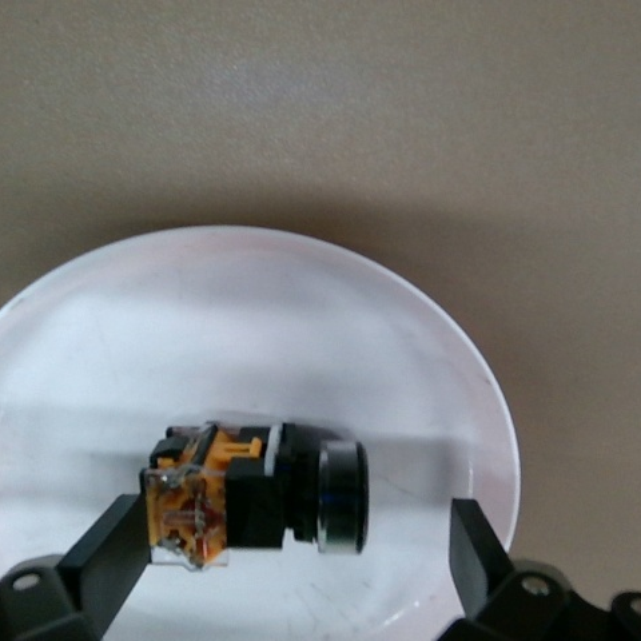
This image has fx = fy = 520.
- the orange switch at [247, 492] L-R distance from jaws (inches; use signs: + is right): -0.6
